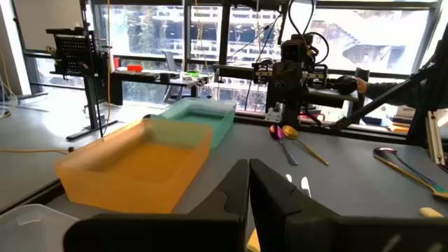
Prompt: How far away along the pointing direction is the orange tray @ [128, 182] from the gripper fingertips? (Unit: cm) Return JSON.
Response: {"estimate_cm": 16.8}

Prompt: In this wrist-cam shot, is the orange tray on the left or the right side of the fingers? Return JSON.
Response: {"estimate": "left"}

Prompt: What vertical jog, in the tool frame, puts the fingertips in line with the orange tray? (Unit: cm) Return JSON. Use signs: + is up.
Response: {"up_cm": -11.9}

